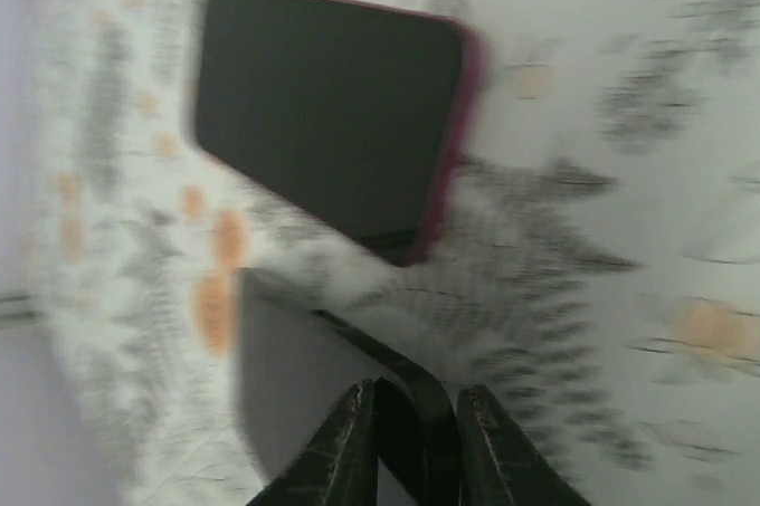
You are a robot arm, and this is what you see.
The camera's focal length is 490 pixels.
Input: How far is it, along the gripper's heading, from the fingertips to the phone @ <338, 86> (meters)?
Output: Estimated 0.088 meters.
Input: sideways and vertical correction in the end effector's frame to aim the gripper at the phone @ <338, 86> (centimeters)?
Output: Move the gripper 2.5 centimeters left and 5.0 centimeters up.
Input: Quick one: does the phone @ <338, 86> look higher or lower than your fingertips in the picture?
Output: In the picture, the phone @ <338, 86> appears higher than the fingertips.
